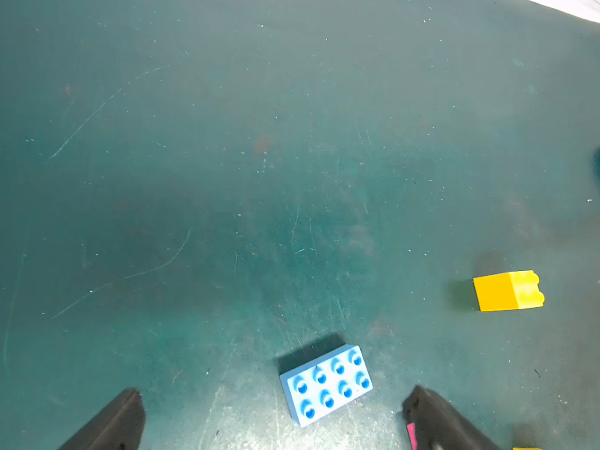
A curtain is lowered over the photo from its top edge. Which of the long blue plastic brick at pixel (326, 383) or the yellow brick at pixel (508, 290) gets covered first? the yellow brick
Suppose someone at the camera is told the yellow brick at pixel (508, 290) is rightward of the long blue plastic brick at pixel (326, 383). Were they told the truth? yes
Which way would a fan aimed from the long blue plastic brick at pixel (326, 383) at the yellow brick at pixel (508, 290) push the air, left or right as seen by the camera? right
